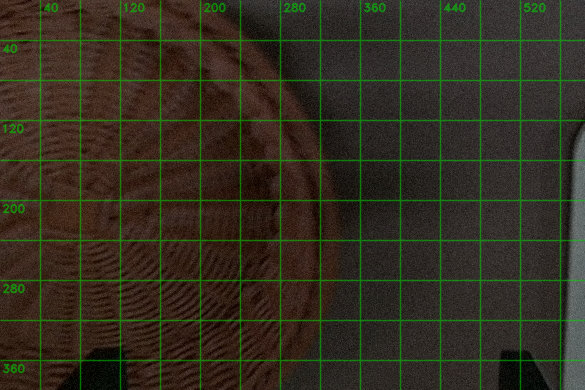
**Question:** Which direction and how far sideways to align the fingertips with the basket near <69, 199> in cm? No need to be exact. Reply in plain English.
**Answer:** Just about 16 centimeters left.

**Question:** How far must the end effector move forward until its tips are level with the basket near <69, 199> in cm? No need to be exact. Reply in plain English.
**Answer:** 20 centimeters more.

